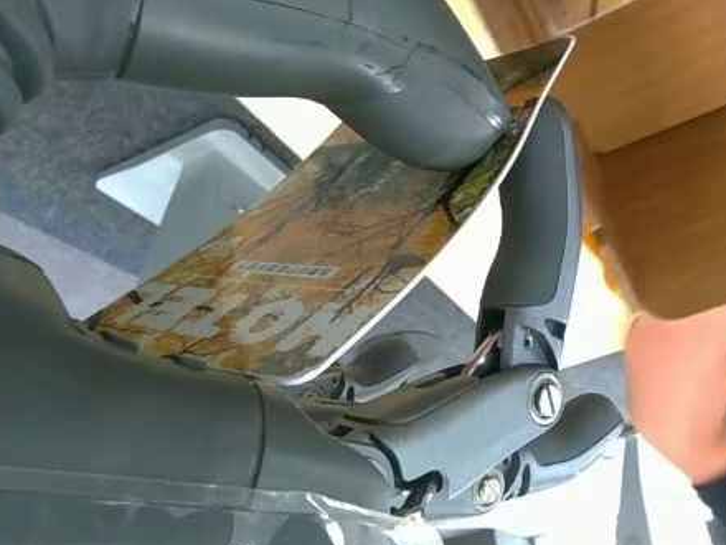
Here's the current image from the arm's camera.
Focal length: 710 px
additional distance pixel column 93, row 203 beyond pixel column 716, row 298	1.5 meters.
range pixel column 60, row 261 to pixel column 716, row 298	1.9 meters.
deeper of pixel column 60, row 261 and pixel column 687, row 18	Pixel column 60, row 261.
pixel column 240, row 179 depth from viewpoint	1.5 meters.
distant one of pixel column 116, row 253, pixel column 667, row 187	Pixel column 116, row 253.
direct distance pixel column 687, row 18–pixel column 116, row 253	1.8 meters.
